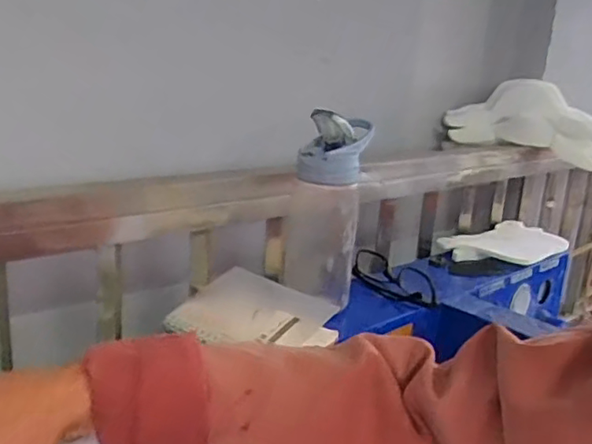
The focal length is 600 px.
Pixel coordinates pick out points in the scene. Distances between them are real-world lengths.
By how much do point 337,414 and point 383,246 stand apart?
1.945 ft

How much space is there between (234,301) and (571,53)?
2.575 feet

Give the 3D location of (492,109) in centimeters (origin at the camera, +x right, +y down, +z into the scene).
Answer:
(34.4, -19.7, 104.9)

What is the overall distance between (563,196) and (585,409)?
1011 mm

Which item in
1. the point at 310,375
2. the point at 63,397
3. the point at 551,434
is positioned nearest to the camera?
the point at 551,434

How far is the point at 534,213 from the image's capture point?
1.158m

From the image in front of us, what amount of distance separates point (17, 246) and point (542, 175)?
903 millimetres

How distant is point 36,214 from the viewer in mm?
475

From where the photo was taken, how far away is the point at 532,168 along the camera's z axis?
101.5cm

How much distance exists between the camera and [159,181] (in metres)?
0.578

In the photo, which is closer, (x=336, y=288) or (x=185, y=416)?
(x=185, y=416)

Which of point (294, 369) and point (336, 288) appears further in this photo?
point (336, 288)

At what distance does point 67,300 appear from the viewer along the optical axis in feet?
2.103

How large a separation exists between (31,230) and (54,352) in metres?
0.177

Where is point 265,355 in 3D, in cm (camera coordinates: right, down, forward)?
(-1.9, 8.5, 38.0)

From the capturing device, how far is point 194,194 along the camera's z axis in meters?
0.593

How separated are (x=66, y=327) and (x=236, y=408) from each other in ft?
1.082

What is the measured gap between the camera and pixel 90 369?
337 mm

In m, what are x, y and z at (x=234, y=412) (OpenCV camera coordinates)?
(-0.037, 0.113, 0.356)

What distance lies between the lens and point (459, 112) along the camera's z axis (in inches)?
41.21

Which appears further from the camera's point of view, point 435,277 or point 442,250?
point 442,250

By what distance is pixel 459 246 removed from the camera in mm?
878

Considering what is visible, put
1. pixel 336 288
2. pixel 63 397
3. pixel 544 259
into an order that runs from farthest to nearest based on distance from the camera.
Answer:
pixel 544 259, pixel 336 288, pixel 63 397
